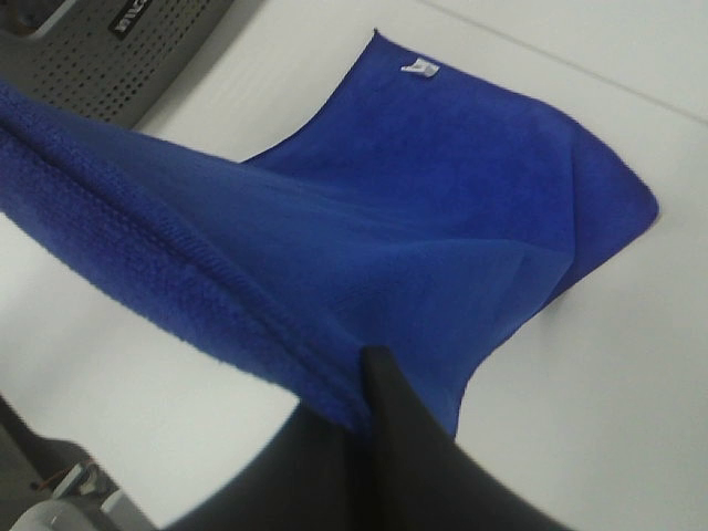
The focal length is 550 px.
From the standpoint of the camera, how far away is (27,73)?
476mm

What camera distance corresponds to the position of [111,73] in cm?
53.8

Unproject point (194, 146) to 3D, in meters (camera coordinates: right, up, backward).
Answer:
(-0.165, 0.103, -0.574)

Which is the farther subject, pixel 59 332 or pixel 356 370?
pixel 59 332

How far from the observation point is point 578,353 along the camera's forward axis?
44.6 cm

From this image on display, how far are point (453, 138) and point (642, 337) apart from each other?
0.229 m

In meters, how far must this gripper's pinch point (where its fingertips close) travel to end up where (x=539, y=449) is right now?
0.365

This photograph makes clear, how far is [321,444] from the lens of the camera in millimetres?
80

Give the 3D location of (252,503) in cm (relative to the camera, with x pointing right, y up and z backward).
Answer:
(-1.2, -3.0, -6.5)

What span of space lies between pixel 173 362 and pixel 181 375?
0.62 inches

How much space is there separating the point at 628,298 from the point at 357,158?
0.261 meters

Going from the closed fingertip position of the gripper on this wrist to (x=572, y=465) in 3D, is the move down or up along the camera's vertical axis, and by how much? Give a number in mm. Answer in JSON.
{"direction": "down", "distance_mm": 135}

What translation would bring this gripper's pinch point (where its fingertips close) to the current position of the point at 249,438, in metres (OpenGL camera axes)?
(-0.090, -0.134, -0.359)

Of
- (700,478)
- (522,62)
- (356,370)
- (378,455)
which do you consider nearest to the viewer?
(378,455)

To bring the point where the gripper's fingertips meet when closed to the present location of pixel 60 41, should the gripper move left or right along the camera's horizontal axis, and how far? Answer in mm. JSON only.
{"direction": "left", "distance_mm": 253}

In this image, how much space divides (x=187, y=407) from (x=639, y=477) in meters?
0.371

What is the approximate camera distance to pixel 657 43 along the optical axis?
0.492 metres

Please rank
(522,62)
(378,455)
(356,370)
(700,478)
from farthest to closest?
1. (522,62)
2. (700,478)
3. (356,370)
4. (378,455)

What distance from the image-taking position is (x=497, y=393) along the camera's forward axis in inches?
17.69

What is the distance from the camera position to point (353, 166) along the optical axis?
520mm

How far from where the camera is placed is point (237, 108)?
574 mm

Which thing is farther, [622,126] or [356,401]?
[622,126]

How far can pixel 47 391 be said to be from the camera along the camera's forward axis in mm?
533

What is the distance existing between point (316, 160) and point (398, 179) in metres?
0.083

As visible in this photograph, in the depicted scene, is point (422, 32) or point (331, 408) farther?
point (422, 32)

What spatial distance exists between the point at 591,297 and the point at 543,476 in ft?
0.478

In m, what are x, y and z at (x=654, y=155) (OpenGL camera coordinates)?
(0.255, 0.077, -0.474)
